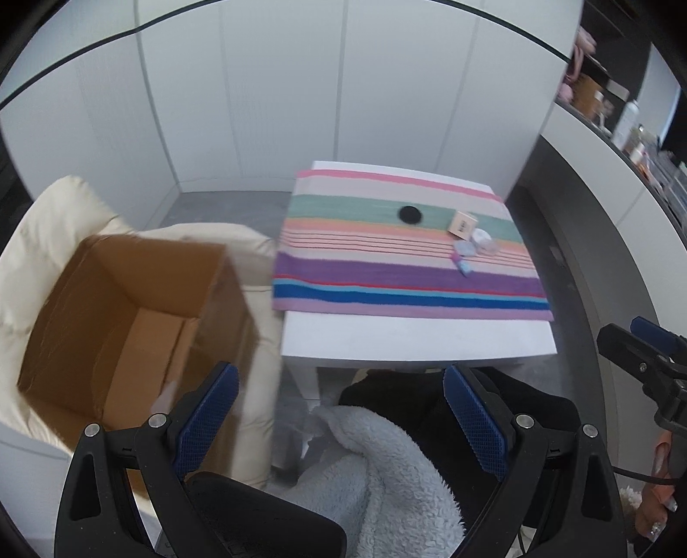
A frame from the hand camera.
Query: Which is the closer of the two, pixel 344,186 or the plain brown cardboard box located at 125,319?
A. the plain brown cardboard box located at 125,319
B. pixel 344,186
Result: A. the plain brown cardboard box located at 125,319
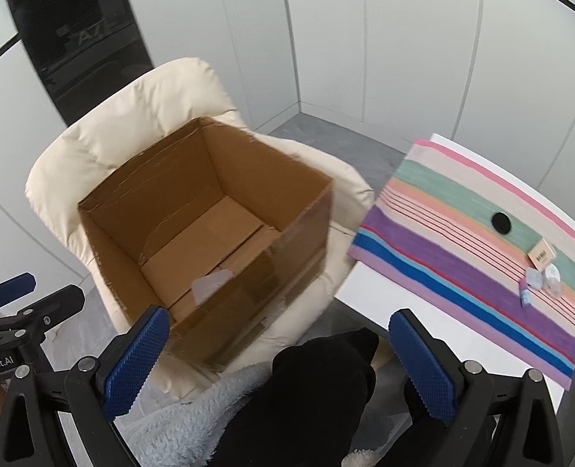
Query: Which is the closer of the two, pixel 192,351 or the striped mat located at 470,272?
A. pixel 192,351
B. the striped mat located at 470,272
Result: A. pixel 192,351
